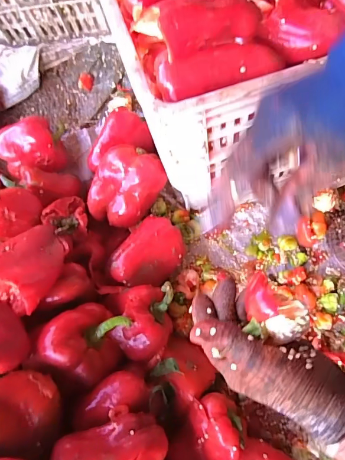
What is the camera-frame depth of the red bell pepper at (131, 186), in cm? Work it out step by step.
Opposite edges: (142, 150), (111, 225)
Physical size across the line of sight ≈ 12.3 cm
Size in the image = √((142 − 111)² + (225 − 150)²) = 81 px
Focal length ≈ 350 px
Distance from the camera = focal length × physical size / size in the image = 350 × 12.3 / 81 = 53.1 cm
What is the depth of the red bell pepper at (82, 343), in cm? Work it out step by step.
Opposite edges: (31, 357), (122, 357)
Physical size across the line of sight ≈ 11.1 cm
Size in the image = 122 − 31 = 91 px
Distance from the camera = focal length × physical size / size in the image = 350 × 11.1 / 91 = 42.7 cm
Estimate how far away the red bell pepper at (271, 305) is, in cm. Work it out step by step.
Opposite edges: (247, 282), (306, 330)
Physical size across the line of sight ≈ 6.3 cm
Size in the image = √((306 − 247)² + (330 − 282)²) = 76 px
Distance from the camera = focal length × physical size / size in the image = 350 × 6.3 / 76 = 29.0 cm
